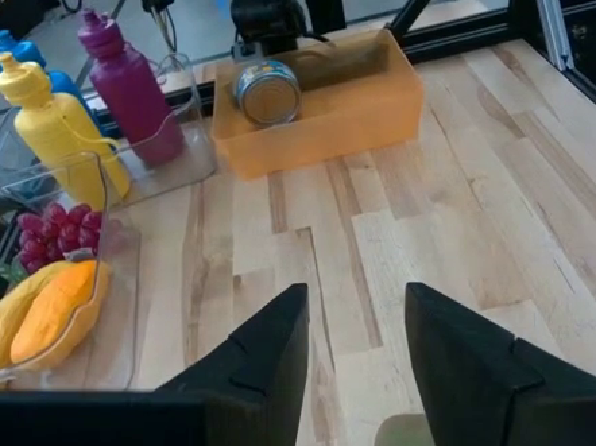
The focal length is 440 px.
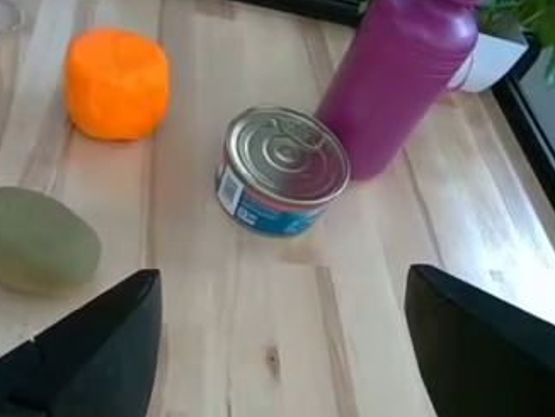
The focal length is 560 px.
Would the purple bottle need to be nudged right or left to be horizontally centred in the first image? right
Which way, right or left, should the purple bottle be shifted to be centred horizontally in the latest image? left
